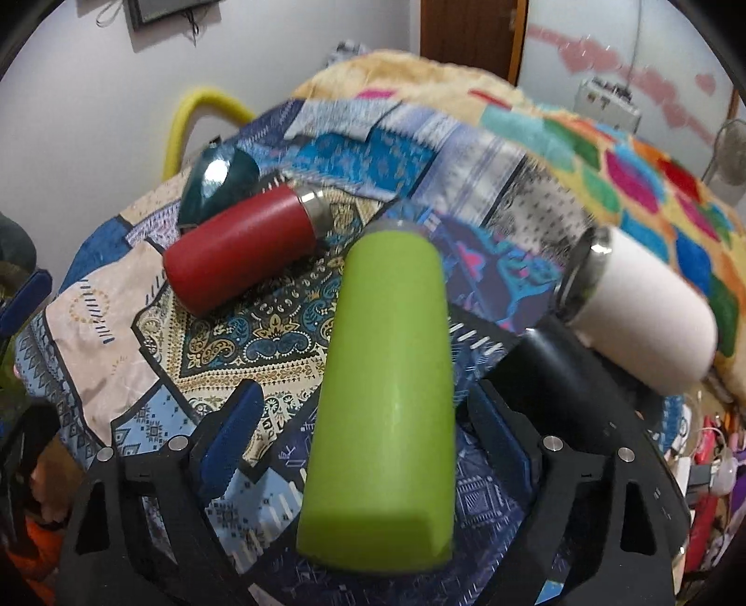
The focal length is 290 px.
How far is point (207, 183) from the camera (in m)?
0.21
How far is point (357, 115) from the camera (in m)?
0.42
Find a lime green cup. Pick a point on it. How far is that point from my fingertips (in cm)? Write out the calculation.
Where the fingertips would meet: at (367, 388), depth: about 12.9 cm
Lime green cup: at (379, 495), depth: about 7.7 cm
Forward = object depth - fingertip depth = 7.7 - 12.9 = -5.2 cm
Right of the fingertips: about 0.3 cm
Down from the fingertips: about 2.2 cm
Total distance = sqrt(forward^2 + right^2 + down^2) = sqrt((-5.2)^2 + 0.3^2 + 2.2^2) = 5.7 cm
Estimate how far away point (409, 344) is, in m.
0.12
